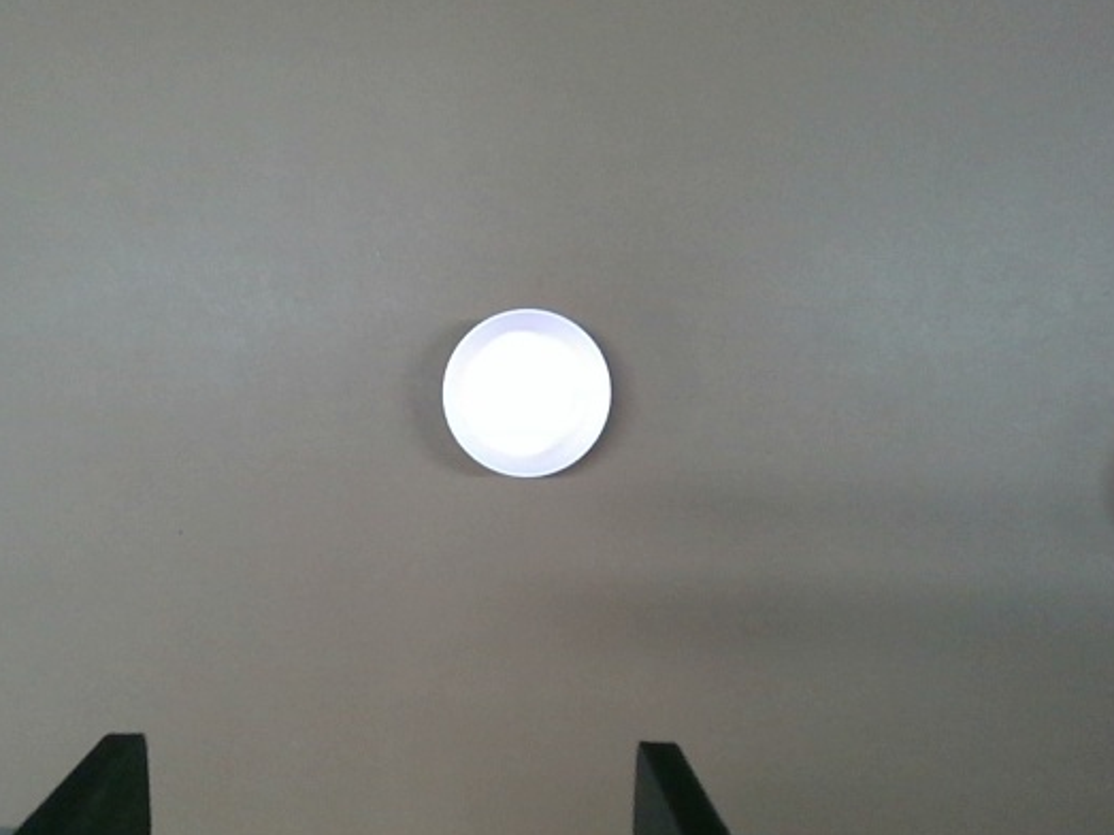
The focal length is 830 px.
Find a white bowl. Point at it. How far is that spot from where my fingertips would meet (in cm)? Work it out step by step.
Where the fingertips would meet: at (393, 790), depth ≈ 16.4 cm
White bowl: at (525, 395), depth ≈ 63.2 cm
Ahead = object depth - fingertip depth = 63.2 - 16.4 = 46.8 cm
Right of the fingertips ≈ 7.1 cm
Down from the fingertips ≈ -12.5 cm
Straight-line distance = √(ahead² + right² + down²) = √(46.8² + 7.1² + (-12.5)²) = 49.0 cm
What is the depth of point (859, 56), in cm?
59.2
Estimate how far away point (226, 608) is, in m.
0.666
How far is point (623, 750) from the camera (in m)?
0.663
